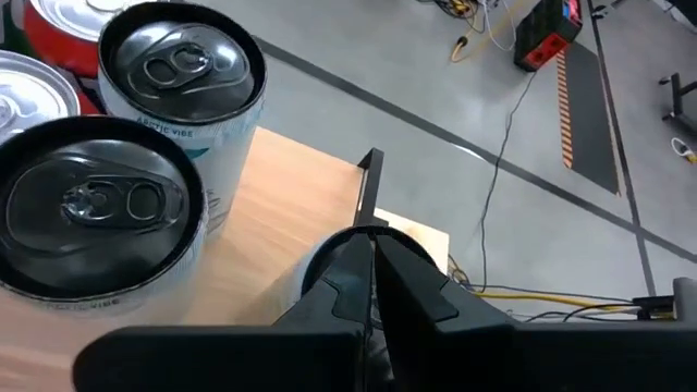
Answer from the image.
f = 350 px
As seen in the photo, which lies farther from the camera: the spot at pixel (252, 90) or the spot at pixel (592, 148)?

the spot at pixel (592, 148)

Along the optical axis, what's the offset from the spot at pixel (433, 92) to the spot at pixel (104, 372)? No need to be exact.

approx. -1.9 m

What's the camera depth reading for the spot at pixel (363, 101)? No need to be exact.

approx. 1.7 m

